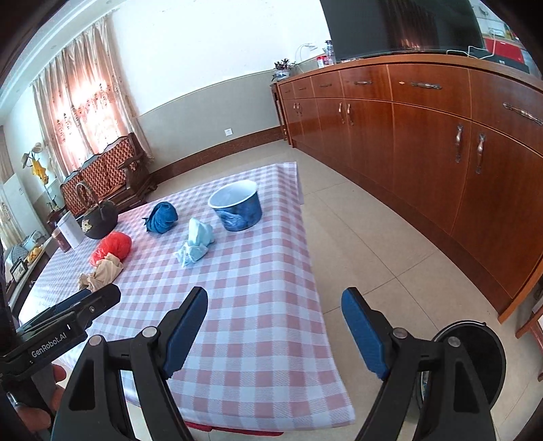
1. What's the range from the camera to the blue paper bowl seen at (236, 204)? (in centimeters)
28.5 cm
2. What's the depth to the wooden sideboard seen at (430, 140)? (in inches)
21.3 in
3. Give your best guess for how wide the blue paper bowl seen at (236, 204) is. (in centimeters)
6.6 cm
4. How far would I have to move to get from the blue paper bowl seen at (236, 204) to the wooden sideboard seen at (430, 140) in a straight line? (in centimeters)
73.7 cm
